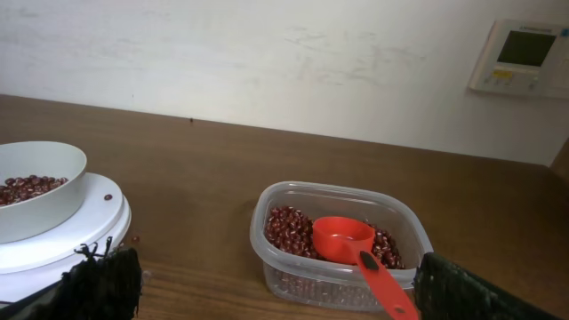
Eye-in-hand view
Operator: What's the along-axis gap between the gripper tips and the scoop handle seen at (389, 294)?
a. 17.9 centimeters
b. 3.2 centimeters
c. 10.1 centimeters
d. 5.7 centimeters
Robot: d
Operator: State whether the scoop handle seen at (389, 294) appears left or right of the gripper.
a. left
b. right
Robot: b
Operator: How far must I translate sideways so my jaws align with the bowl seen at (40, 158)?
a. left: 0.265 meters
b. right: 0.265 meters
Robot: a
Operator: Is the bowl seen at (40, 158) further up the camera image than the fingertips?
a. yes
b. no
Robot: a
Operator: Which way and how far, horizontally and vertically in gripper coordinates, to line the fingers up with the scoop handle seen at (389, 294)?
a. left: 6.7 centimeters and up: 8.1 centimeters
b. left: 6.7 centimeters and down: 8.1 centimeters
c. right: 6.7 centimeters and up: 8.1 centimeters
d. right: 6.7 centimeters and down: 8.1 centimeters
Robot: d
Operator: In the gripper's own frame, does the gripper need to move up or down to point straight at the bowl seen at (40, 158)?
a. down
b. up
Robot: a
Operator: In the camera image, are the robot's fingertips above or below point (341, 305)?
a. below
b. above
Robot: b
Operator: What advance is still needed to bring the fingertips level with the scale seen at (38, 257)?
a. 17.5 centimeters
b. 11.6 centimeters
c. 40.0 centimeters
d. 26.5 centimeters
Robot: b
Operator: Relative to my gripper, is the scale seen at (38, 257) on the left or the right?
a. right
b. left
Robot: b
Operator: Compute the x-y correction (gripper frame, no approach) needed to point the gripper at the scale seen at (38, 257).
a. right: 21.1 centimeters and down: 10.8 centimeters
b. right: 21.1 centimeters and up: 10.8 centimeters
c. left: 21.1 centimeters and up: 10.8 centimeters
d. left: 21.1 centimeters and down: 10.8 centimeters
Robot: d
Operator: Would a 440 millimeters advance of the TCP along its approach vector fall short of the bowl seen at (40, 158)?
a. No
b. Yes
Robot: a
